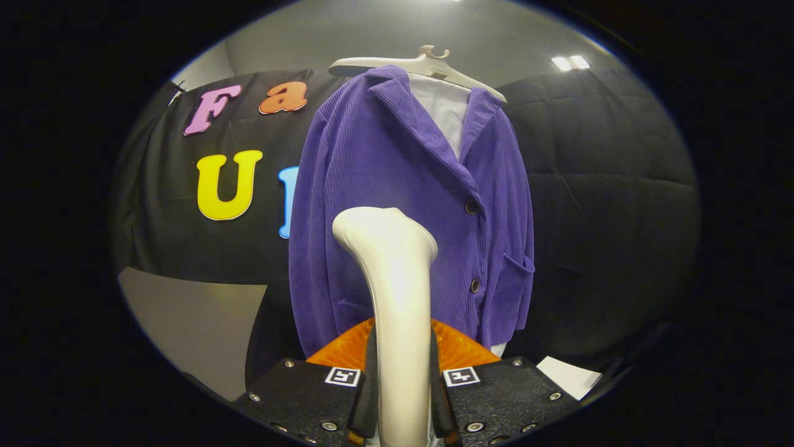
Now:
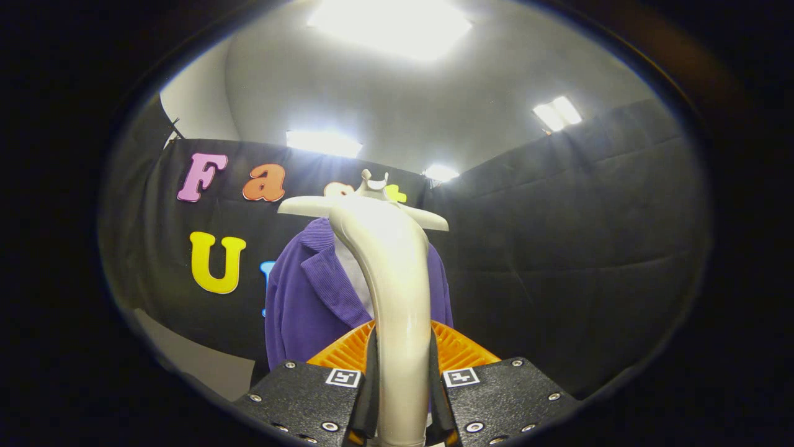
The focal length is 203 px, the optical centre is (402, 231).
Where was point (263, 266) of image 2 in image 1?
[282, 173]
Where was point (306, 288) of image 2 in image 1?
[371, 115]
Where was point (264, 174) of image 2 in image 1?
[283, 90]
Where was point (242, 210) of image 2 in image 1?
[257, 126]
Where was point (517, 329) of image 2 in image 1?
[566, 237]
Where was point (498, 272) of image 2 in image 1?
[542, 177]
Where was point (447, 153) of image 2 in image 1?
hidden
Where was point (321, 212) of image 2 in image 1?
[383, 63]
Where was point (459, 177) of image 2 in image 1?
hidden
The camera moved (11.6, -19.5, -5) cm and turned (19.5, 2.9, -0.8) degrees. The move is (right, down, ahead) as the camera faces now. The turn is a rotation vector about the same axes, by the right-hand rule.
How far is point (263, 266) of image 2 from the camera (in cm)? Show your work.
Match in image 1: (282, 173)
Lens distortion: too large to triangulate
Depth: about 72.7 cm
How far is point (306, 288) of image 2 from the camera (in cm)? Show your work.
Match in image 1: (371, 115)
Lens distortion: too large to triangulate
Depth: about 30.6 cm
